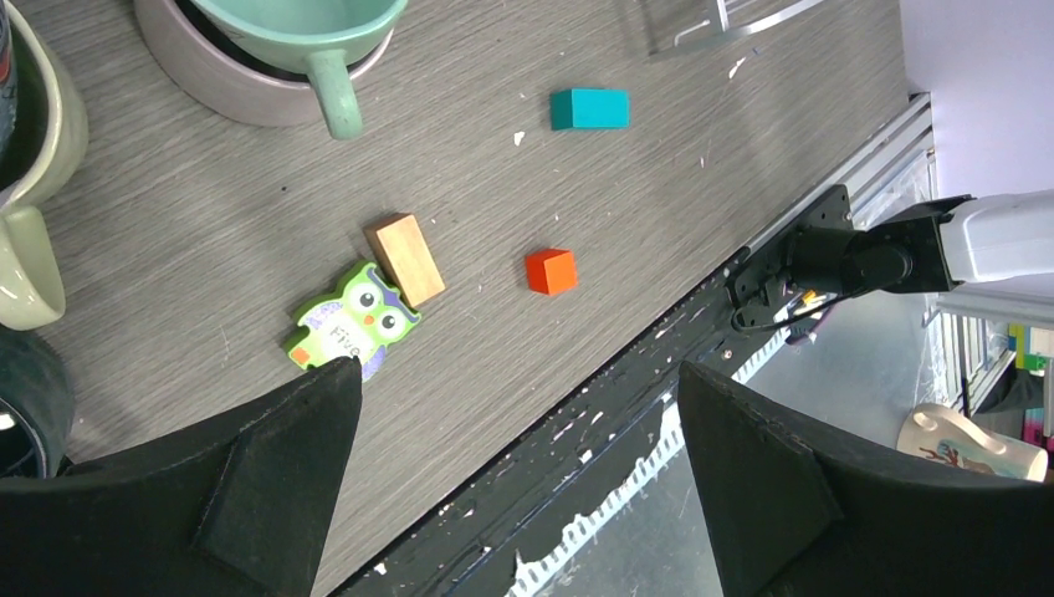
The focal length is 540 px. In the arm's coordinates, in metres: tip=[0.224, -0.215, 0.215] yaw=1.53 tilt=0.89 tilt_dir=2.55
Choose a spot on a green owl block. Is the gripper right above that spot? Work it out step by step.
Green owl block: pixel (353, 320)
Where the gripper would land: (347, 293)
Offset right in the image ≈ 0.003 m
Offset up in the image ≈ -0.016 m
Image right, in the arm's axes = (cos(yaw), sin(yaw)) = (cos(1.53), sin(1.53)) = (0.041, 0.999)
Image up, in the arm's axes = (-sin(yaw), cos(yaw)) = (-0.999, 0.041)
Move = offset right * image right + offset up * image up = 0.003 * (0.041, 0.999) + (-0.016) * (-0.999, 0.041) = (0.016, 0.002) m
Target = tip + move = (0.224, -0.215) + (0.016, 0.002) = (0.240, -0.213) m
Length of the move = sqrt(0.016^2 + 0.002^2) = 0.016 m
Lined up (within 0.02 m)? 0.016 < 0.02, so yes
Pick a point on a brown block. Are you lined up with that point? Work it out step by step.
Brown block: pixel (393, 235)
Where the gripper would land: (347, 293)
Offset right in the image ≈ 0.025 m
Offset up in the image ≈ 0.032 m
Image right, in the arm's axes = (cos(yaw), sin(yaw)) = (cos(1.53), sin(1.53)) = (0.041, 0.999)
Image up, in the arm's axes = (-sin(yaw), cos(yaw)) = (-0.999, 0.041)
Move = offset right * image right + offset up * image up = 0.025 * (0.041, 0.999) + 0.032 * (-0.999, 0.041) = (-0.031, 0.026) m
Target = tip + move = (0.224, -0.215) + (-0.031, 0.026) = (0.193, -0.189) m
Length of the move = sqrt((-0.031)^2 + 0.026^2) = 0.040 m
Lined up (within 0.02 m)? 0.040 >= 0.02, so no
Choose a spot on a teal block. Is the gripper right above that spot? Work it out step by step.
Teal block: pixel (583, 108)
Where the gripper would land: (347, 293)
Offset right in the image ≈ 0.157 m
Offset up in the image ≈ 0.113 m
Image right, in the arm's axes = (cos(yaw), sin(yaw)) = (cos(1.53), sin(1.53)) = (0.041, 0.999)
Image up, in the arm's axes = (-sin(yaw), cos(yaw)) = (-0.999, 0.041)
Move = offset right * image right + offset up * image up = 0.157 * (0.041, 0.999) + 0.113 * (-0.999, 0.041) = (-0.106, 0.161) m
Target = tip + move = (0.224, -0.215) + (-0.106, 0.161) = (0.118, -0.054) m
Length of the move = sqrt((-0.106)^2 + 0.161^2) = 0.193 m
Lined up (within 0.02 m)? 0.193 >= 0.02, so no
